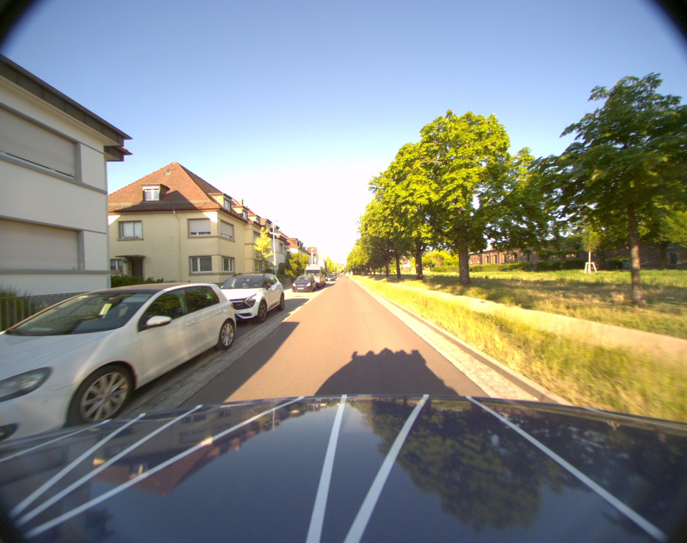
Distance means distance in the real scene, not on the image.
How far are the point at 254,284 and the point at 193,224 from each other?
48.6 ft

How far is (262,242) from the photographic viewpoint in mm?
27739

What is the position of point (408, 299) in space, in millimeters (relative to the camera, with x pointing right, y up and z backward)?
(2904, -1157, -11028)

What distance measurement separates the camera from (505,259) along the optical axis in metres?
69.8

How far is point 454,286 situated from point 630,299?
823cm

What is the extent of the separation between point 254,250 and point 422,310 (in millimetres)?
20891

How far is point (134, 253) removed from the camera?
19312mm

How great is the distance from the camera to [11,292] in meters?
6.47

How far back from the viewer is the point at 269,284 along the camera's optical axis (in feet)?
30.8

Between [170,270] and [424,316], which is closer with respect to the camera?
[424,316]

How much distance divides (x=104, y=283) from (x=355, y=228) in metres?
31.0

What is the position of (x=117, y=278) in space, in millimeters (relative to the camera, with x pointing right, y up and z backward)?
(-13516, -249, -14350)

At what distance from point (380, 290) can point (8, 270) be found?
16.5 meters

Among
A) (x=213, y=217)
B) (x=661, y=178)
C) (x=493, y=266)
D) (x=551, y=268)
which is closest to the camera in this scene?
(x=661, y=178)

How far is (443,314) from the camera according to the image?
716 cm

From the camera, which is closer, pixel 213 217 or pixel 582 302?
pixel 582 302

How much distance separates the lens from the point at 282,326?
7933 mm

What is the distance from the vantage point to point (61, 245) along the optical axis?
795 cm

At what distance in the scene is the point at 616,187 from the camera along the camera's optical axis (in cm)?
653

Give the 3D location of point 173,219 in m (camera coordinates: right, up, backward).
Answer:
(-13.70, 4.39, -19.29)

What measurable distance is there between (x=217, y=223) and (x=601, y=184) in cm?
2150

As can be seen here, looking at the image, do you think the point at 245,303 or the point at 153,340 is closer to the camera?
the point at 153,340

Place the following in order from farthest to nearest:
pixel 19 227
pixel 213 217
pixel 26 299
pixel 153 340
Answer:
1. pixel 213 217
2. pixel 19 227
3. pixel 26 299
4. pixel 153 340
